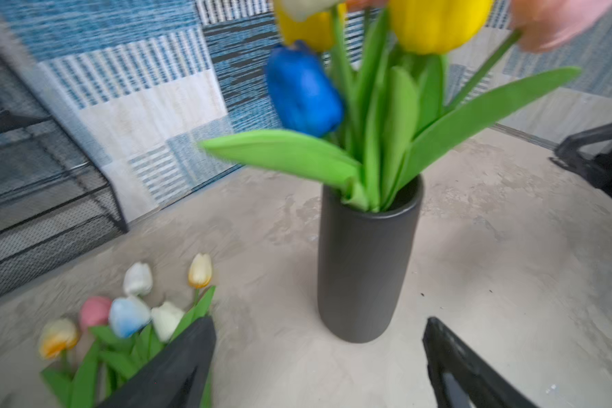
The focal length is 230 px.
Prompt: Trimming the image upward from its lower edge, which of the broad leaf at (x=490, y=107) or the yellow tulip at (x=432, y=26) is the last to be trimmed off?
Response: The yellow tulip

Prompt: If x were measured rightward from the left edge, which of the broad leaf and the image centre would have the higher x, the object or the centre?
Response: The object

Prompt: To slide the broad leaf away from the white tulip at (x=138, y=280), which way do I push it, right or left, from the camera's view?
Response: Right

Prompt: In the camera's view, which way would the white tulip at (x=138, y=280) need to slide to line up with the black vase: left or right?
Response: Right

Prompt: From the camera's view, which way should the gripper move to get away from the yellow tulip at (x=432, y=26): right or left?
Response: Left

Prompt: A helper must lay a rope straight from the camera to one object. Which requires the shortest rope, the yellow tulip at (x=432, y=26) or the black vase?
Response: The yellow tulip

